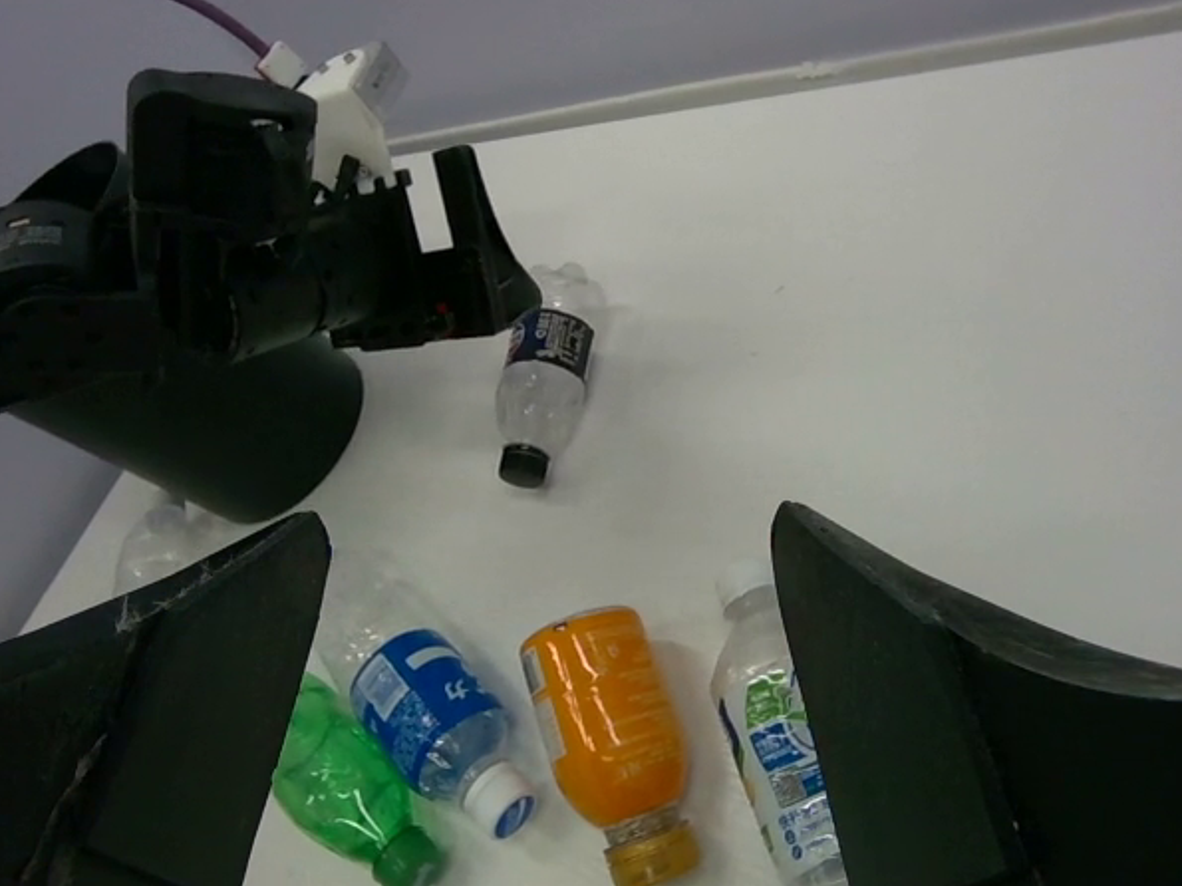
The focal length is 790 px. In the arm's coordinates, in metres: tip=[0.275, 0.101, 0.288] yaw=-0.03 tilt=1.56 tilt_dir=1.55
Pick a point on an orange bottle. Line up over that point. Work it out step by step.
Orange bottle: at (604, 710)
Going straight down, the gripper lands at: (858, 816)
Gap right in the picture ~ -0.087 m
Gap up in the picture ~ 0.040 m
Picture right, in the arm's axes = (cos(yaw), sin(yaw)) = (cos(-0.03), sin(-0.03)) = (1.000, -0.030)
Picture up, in the arm's axes = (-sin(yaw), cos(yaw)) = (0.030, 1.000)
Move = gap right * picture right + gap up * picture up = -0.087 * (1.000, -0.030) + 0.040 * (0.030, 1.000) = (-0.086, 0.043) m
New position = tip + move = (0.275, 0.101) + (-0.086, 0.043) = (0.189, 0.144) m
Distance to move = sqrt((-0.086)**2 + 0.043**2) = 0.096 m
Already lined up (within 0.02 m)? 0.096 >= 0.02, so no
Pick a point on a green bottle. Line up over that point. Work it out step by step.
Green bottle: at (336, 783)
Going straight down, the gripper lands at: (858, 816)
Gap right in the picture ~ -0.261 m
Gap up in the picture ~ 0.036 m
Picture right, in the arm's axes = (cos(yaw), sin(yaw)) = (cos(-0.03), sin(-0.03)) = (1.000, -0.030)
Picture up, in the arm's axes = (-sin(yaw), cos(yaw)) = (0.030, 1.000)
Move = gap right * picture right + gap up * picture up = -0.261 * (1.000, -0.030) + 0.036 * (0.030, 1.000) = (-0.260, 0.044) m
New position = tip + move = (0.275, 0.101) + (-0.260, 0.044) = (0.015, 0.145) m
Distance to move = sqrt((-0.260)**2 + 0.044**2) = 0.264 m
Already lined up (within 0.02 m)? 0.264 >= 0.02, so no
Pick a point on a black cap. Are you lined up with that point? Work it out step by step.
Black cap: at (525, 465)
Going straight down, the gripper lands at: (858, 816)
Gap right in the picture ~ -0.148 m
Gap up in the picture ~ 0.209 m
Picture right, in the arm's axes = (cos(yaw), sin(yaw)) = (cos(-0.03), sin(-0.03)) = (1.000, -0.030)
Picture up, in the arm's axes = (-sin(yaw), cos(yaw)) = (0.030, 1.000)
Move = gap right * picture right + gap up * picture up = -0.148 * (1.000, -0.030) + 0.209 * (0.030, 1.000) = (-0.142, 0.213) m
New position = tip + move = (0.275, 0.101) + (-0.142, 0.213) = (0.133, 0.314) m
Distance to move = sqrt((-0.142)**2 + 0.213**2) = 0.256 m
Lined up (within 0.02 m)? 0.256 >= 0.02, so no
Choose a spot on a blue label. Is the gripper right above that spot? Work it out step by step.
Blue label: at (416, 690)
Going straight down, the gripper lands at: (858, 816)
Gap right in the picture ~ -0.196 m
Gap up in the picture ~ 0.069 m
Picture right, in the arm's axes = (cos(yaw), sin(yaw)) = (cos(-0.03), sin(-0.03)) = (1.000, -0.030)
Picture up, in the arm's axes = (-sin(yaw), cos(yaw)) = (0.030, 1.000)
Move = gap right * picture right + gap up * picture up = -0.196 * (1.000, -0.030) + 0.069 * (0.030, 1.000) = (-0.194, 0.075) m
New position = tip + move = (0.275, 0.101) + (-0.194, 0.075) = (0.081, 0.176) m
Distance to move = sqrt((-0.194)**2 + 0.075**2) = 0.208 m
Lined up (within 0.02 m)? 0.208 >= 0.02, so no
